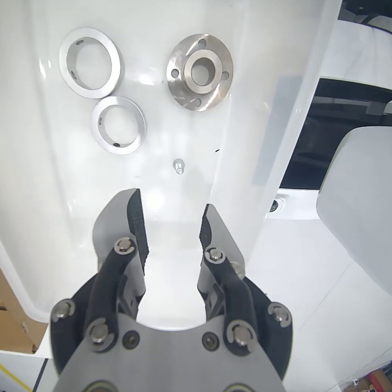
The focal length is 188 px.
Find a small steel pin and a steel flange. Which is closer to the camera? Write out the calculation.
Small steel pin: pixel (178, 165), depth ≈ 20.2 cm
Steel flange: pixel (181, 90), depth ≈ 16.2 cm
Depths: 16.2 < 20.2
Closer to the camera: steel flange
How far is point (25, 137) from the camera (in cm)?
18.3
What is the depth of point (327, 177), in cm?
26.4
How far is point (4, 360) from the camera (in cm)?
203.3
